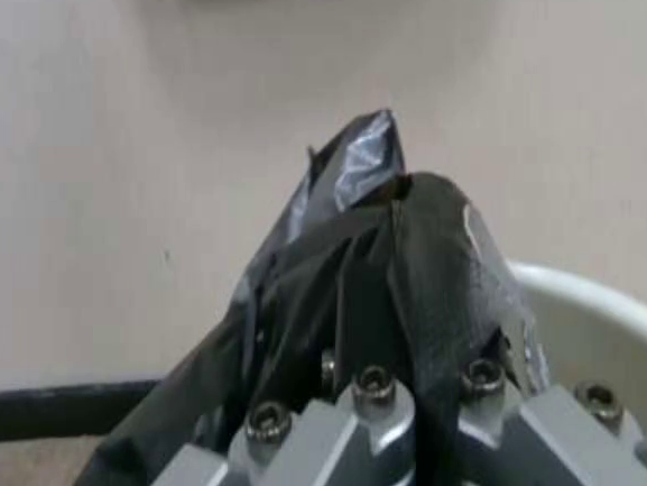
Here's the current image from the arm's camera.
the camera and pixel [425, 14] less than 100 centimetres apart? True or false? true
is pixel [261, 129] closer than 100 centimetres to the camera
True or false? true
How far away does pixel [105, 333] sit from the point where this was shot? roughly 61.9 centimetres
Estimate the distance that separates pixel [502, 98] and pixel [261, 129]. roughly 21.2 centimetres
